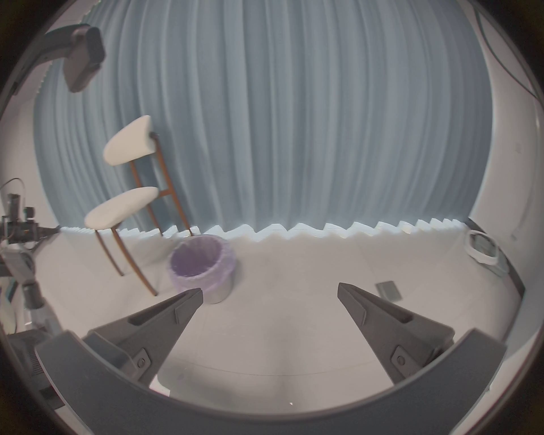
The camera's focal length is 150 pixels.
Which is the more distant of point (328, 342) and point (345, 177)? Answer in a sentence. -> Point (345, 177) is the more distant one.
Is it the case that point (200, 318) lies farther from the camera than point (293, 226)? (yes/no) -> No
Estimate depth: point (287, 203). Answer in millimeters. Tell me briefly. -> About 866 mm.
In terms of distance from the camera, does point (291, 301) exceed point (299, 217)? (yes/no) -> No
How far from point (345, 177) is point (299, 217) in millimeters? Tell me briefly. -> Straight line: 374 mm.
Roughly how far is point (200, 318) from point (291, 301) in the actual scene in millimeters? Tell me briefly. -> Best guess: 396 mm.
